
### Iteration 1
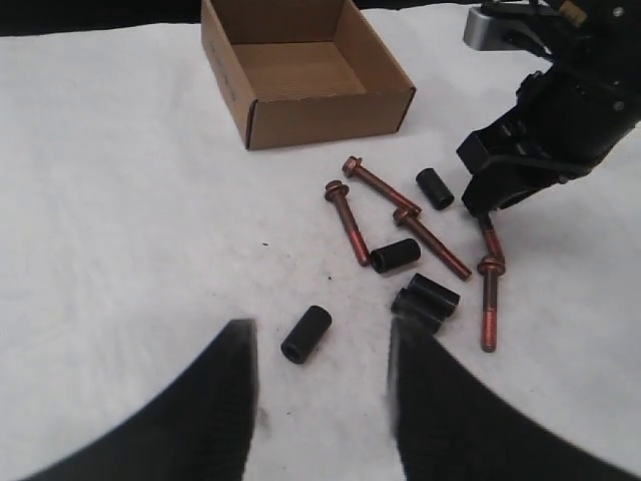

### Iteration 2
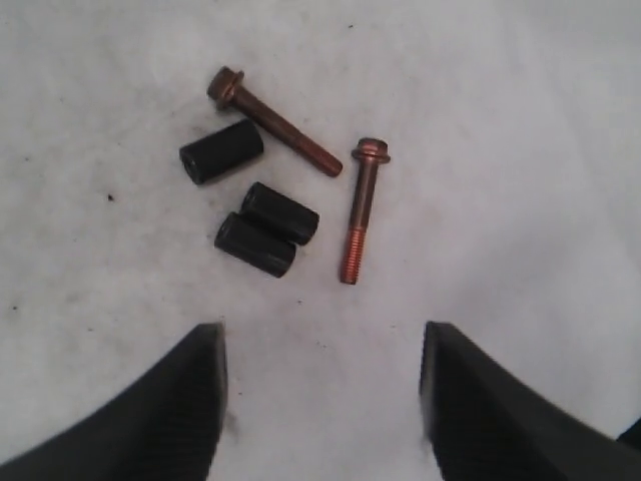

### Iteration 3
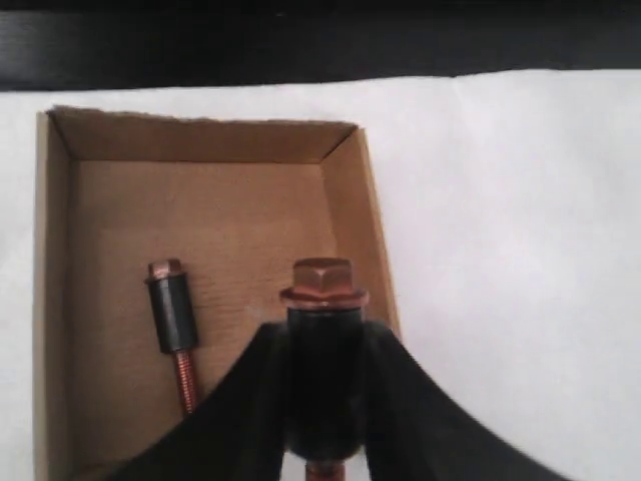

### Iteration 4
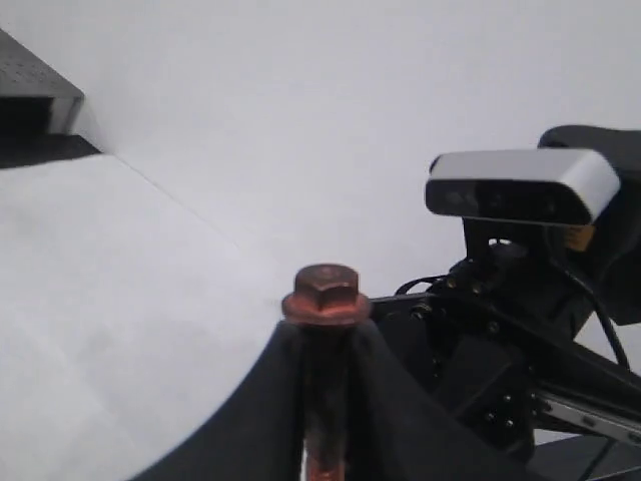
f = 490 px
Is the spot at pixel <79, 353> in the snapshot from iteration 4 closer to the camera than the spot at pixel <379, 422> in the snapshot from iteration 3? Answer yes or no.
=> no
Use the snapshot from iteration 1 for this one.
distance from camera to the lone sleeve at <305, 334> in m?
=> approximately 0.301 metres
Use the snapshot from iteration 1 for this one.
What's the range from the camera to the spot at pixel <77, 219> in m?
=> approximately 0.336 metres
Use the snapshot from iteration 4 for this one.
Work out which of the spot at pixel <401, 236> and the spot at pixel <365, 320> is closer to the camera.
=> the spot at pixel <365, 320>
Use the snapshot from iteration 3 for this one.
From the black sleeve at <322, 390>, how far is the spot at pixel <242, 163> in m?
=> approximately 0.224 metres
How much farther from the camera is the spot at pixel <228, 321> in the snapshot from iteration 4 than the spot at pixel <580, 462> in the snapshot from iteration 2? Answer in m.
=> 0.600 metres
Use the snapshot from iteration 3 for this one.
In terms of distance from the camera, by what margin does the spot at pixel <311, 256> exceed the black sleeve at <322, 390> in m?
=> approximately 0.201 metres
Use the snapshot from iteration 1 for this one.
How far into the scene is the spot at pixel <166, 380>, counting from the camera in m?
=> approximately 0.281 metres
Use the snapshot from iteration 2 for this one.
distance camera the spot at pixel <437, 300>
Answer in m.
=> approximately 0.280 metres
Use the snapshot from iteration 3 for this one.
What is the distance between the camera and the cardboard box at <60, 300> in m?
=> approximately 0.238 metres
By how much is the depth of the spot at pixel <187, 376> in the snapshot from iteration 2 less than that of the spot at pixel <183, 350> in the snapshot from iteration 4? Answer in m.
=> 0.495 metres
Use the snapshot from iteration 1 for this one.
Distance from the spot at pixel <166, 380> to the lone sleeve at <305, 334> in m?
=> approximately 0.084 metres
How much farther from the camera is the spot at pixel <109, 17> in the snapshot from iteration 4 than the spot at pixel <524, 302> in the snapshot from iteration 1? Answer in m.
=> 0.386 metres
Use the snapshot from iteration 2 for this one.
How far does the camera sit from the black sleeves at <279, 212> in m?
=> approximately 0.226 metres
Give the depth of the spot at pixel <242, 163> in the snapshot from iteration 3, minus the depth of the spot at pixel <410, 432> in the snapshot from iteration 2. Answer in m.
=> 0.043 metres
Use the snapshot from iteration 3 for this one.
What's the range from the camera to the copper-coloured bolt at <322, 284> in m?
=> approximately 0.104 metres
